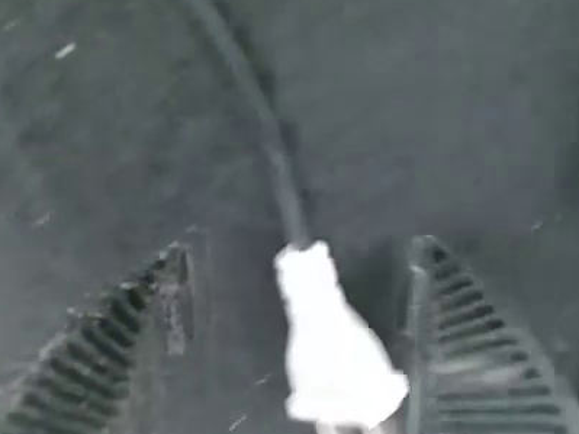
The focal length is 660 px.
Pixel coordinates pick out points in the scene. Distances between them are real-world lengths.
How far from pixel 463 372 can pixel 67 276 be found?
8.6cm

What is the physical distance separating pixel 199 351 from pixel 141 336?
51 mm

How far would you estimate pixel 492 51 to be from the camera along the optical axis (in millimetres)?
115

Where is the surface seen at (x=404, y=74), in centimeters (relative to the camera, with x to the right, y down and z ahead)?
(2.0, -2.5, 11.8)

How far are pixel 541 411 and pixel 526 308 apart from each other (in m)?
0.06

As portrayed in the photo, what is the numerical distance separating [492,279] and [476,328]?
39 millimetres

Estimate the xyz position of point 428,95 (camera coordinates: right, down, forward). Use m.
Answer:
(0.025, -0.022, 0.120)

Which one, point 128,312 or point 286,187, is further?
point 286,187

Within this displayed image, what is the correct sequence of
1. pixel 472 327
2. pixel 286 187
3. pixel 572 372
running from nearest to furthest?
pixel 472 327
pixel 286 187
pixel 572 372

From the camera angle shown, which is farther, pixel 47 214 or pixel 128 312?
pixel 47 214

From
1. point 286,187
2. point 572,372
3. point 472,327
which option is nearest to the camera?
point 472,327

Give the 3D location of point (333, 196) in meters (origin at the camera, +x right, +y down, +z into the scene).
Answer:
(0.009, -0.004, 0.131)

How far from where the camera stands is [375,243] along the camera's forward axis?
0.14 meters

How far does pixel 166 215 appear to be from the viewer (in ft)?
0.44

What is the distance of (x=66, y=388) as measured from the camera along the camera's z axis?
9.1cm

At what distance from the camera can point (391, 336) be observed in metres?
0.15

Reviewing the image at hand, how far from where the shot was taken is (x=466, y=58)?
0.381ft

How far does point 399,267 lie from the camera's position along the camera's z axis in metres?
0.14

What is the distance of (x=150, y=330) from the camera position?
107 millimetres

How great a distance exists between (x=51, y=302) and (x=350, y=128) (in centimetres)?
7.7

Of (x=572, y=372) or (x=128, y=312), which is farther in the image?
(x=572, y=372)

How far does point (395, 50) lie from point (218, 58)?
0.03 m

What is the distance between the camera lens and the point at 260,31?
0.11m
